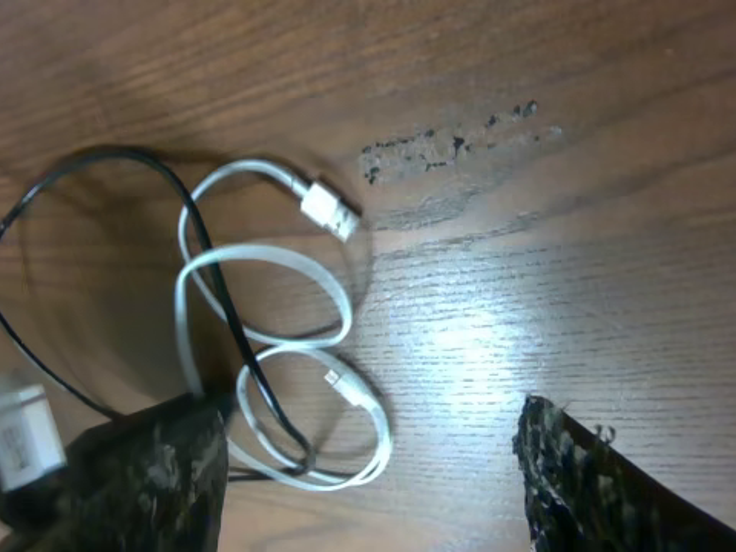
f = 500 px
Prompt: Is the surface at (9, 100) at less than 0.15 m from the camera?
Response: No

Prompt: How far away from the viewer does the surface at (57, 301) sit? Round it. Reply in plain English.
Response: The depth of the surface at (57, 301) is 0.33 m.

Prompt: Compute the depth of the surface at (591, 152) in camera coordinates. Round it. Reply in plain English.
Response: The distance between the lens and the surface at (591, 152) is 0.18 m.

Prompt: What's the depth of the surface at (443, 203) in this frame? Round it. Reply in plain English.
Response: Relative to the camera, the surface at (443, 203) sits at a depth of 0.21 m.

Prompt: Pick the farther one: the surface at (48, 321) or the surface at (603, 138). Reply in plain English.
Response: Between the surface at (48, 321) and the surface at (603, 138), the more distant from the lens is the surface at (48, 321).

Prompt: Tell me the distance from the viewpoint to the surface at (180, 514). Round it. Reply in plain English.
Response: The photo places the surface at (180, 514) at a depth of 0.07 m.

Prompt: If you stretched a string from the surface at (443, 203) straight to the surface at (603, 138), how long would it be? Round it. Reply in plain English.
Response: The surface at (603, 138) lies at a distance from the surface at (443, 203) of about 0.06 m.

